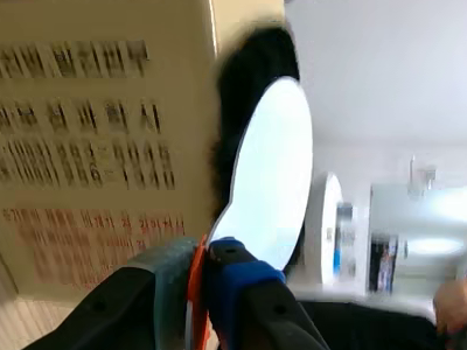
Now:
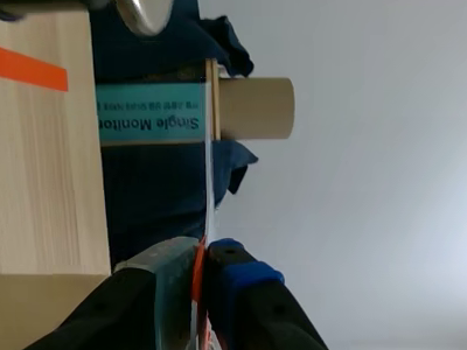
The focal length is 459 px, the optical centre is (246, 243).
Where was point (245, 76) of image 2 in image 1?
out of view
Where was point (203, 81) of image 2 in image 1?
out of view
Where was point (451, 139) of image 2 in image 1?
out of view
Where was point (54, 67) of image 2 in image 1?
out of view
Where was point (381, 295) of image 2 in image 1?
out of view
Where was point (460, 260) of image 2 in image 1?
out of view
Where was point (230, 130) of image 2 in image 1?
out of view
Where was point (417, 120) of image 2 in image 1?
out of view
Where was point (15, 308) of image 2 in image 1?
out of view
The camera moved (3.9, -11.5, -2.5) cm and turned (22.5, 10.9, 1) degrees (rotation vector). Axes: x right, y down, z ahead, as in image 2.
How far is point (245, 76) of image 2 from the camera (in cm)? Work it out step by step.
In image 1: out of view, so can't triangulate
Estimated depth ~ 60.5 cm
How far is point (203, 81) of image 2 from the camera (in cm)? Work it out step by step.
In image 1: out of view, so can't triangulate
Estimated depth ~ 53.3 cm
